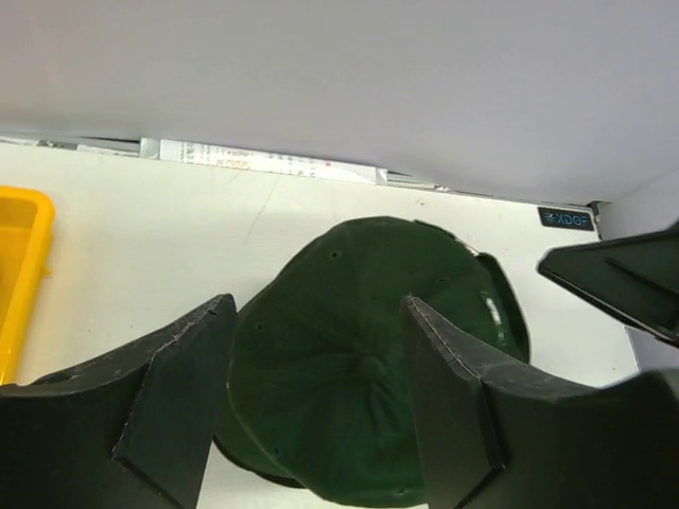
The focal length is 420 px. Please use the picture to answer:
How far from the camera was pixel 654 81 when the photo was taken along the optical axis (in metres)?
0.452

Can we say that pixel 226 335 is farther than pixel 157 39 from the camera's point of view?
No

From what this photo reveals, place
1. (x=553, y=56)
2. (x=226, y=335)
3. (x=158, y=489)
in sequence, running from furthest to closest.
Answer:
(x=553, y=56)
(x=226, y=335)
(x=158, y=489)

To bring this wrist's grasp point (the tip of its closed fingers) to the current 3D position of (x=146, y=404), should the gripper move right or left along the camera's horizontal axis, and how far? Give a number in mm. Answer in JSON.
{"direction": "left", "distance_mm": 31}

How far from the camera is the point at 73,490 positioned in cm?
6.4

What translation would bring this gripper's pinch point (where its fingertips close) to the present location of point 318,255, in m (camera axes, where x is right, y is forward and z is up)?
(-0.002, 0.092, 0.019)

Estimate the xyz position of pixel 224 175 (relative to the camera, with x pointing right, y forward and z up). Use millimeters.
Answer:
(-130, 506, 101)

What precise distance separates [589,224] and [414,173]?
31.5 centimetres

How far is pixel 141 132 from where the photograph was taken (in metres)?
0.493

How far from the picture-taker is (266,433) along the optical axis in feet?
0.720

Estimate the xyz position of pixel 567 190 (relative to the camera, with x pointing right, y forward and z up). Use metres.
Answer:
(0.382, 0.669, 0.110)

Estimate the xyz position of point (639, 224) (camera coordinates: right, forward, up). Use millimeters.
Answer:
(498, 666, 55)

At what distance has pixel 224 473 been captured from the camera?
394 mm

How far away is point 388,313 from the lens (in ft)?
0.709

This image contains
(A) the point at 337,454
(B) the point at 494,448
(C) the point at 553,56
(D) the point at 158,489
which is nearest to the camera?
(B) the point at 494,448

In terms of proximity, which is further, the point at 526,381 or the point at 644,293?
the point at 644,293

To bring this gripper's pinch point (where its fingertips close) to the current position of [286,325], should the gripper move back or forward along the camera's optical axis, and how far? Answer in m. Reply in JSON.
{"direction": "forward", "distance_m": 0.082}

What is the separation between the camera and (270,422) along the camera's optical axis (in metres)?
0.220

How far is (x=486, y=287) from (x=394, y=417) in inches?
3.59

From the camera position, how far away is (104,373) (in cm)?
7.9

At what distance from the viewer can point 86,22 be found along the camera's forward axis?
35.2cm

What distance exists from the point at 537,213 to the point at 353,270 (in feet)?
1.725

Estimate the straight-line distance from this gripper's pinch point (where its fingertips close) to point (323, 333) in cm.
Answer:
7.5

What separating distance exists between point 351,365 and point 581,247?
0.166m

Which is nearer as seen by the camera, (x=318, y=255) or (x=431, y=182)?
(x=318, y=255)

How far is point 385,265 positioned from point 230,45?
0.284 meters

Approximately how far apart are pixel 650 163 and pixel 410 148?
36.7cm
